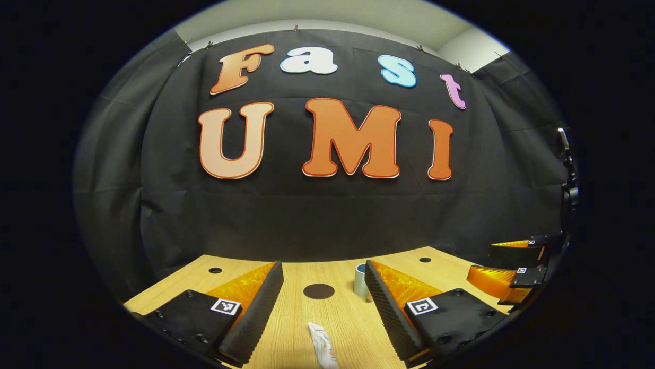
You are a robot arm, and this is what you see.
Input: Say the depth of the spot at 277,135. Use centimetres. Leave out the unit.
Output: 48.9
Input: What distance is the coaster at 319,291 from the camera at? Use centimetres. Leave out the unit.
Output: 35.1
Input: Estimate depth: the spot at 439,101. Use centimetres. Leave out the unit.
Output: 53.1
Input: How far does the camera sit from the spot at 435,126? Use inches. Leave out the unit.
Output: 21.9
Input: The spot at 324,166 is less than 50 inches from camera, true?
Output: yes
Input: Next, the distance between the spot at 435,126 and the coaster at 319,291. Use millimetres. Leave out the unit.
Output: 773
